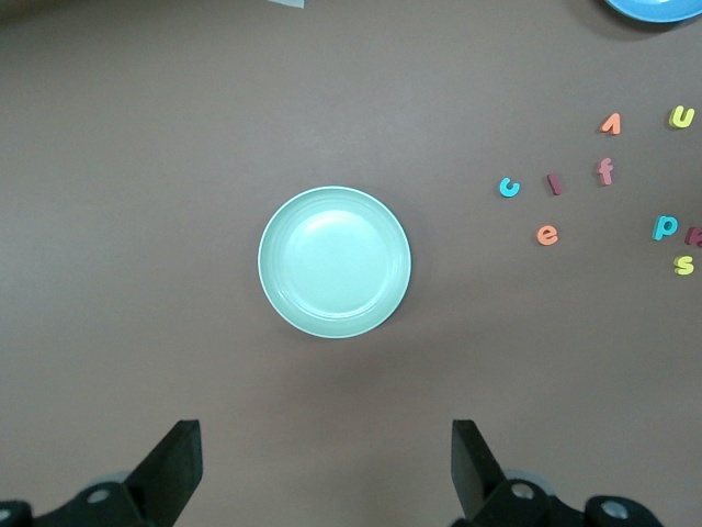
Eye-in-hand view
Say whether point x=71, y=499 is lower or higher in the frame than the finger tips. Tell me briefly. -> Point x=71, y=499 is lower in the frame.
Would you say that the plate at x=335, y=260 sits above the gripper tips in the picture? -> Yes.
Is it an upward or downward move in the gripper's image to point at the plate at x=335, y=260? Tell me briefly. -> Needs to go up.
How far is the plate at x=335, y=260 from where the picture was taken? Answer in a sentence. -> I'd estimate 56.7 centimeters.
